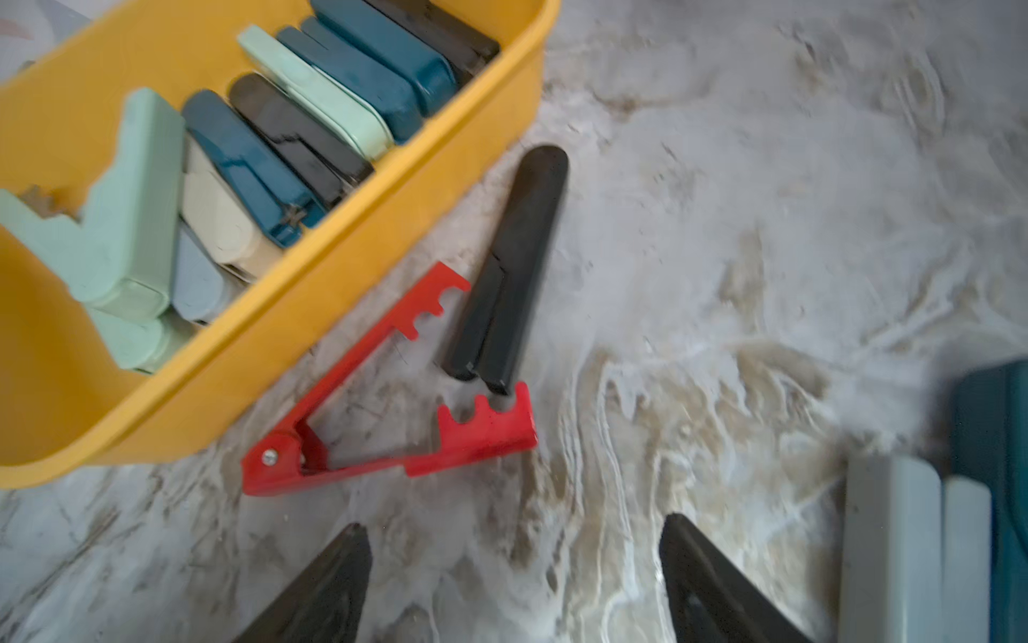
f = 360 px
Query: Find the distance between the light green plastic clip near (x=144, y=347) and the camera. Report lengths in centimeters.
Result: About 19.5cm.
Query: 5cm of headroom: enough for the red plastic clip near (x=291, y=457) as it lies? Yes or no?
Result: Yes.
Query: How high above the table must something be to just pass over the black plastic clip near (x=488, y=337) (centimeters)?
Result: About 2.8cm.
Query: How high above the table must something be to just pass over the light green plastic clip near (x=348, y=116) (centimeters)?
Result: About 3.9cm.
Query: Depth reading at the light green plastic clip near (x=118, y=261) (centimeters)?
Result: About 18.3cm.
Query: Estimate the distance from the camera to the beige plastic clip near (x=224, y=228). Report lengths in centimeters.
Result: About 21.5cm.
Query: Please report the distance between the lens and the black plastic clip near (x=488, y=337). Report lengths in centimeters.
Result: About 18.0cm.
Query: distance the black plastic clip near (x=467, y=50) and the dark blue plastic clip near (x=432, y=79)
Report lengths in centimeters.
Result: About 3.0cm.
